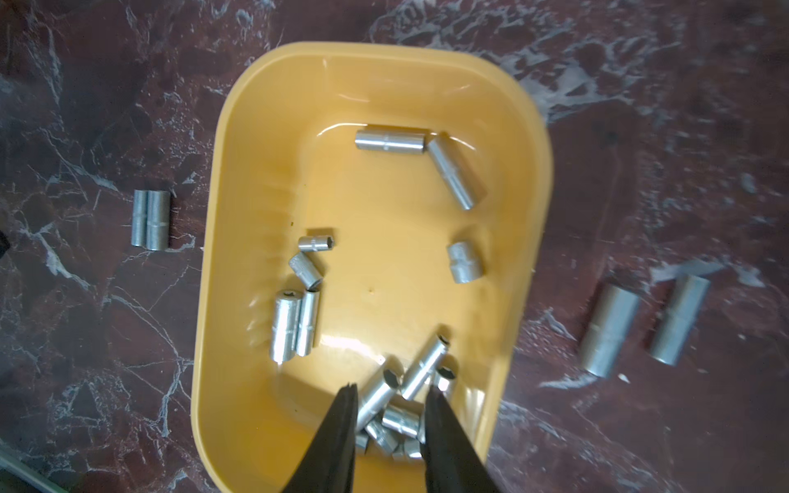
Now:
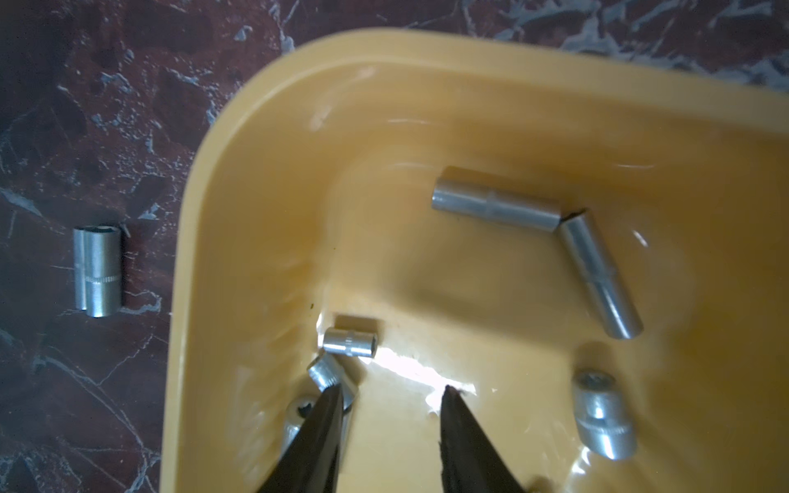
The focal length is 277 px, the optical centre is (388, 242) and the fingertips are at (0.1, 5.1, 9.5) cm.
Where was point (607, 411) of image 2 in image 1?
[460, 253]
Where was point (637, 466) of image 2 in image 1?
[483, 289]
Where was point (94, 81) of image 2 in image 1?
[158, 99]
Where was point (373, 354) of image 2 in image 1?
[329, 247]
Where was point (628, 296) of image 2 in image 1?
[467, 182]
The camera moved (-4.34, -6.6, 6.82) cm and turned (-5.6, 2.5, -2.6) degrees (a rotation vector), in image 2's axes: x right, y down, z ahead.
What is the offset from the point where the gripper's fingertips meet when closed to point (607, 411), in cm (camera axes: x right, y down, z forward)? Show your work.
In image 1: (460, 253)
Lens distortion: small
Corrected for the turn = (460, 253) rotated by (5.6, -2.5, 2.6) degrees = (447, 229)
Parallax in y = 229 - 411 = -182 px
Pixels from centre = 229 - 242 = -13 px
Depth = (focal length * move down - pixels from centre * move ahead) / parallax = (277 * (-6.6) - (-13) * 6.82) / (-182) = (-1828.2 - (-88.66)) / (-182) = -1739.54 / (-182) = 9.6 cm
Right of the camera: about 7.6 cm
Down from the camera: about 5.4 cm
From the fingertips = (right, down, depth) - fingertips = (7.6, 5.4, 9.6) - (0.1, 5.1, 9.5) = (7.5, 0.3, 0.1) cm
Would the fingertips close on that exact spot? no
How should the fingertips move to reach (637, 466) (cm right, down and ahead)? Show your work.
In image 1: (483, 289)
Lens distortion: small
Corrected for the turn = (483, 289) rotated by (5.6, -2.5, 2.6) degrees = (467, 265)
Parallax in y = 265 - 466 = -201 px
Pixels from centre = 265 - 242 = 23 px
Depth = (focal length * move down - pixels from centre * move ahead) / parallax = (277 * (-6.6) - 23 * 6.82) / (-201) = (-1828.2 - 156.86) / (-201) = -1985.06 / (-201) = 9.9 cm
Right of the camera: about 8.9 cm
Down from the camera: about 7.5 cm
From the fingertips = (right, down, depth) - fingertips = (8.9, 7.5, 9.9) - (0.1, 5.1, 9.5) = (8.8, 2.4, 0.4) cm
Would the fingertips close on that exact spot? no
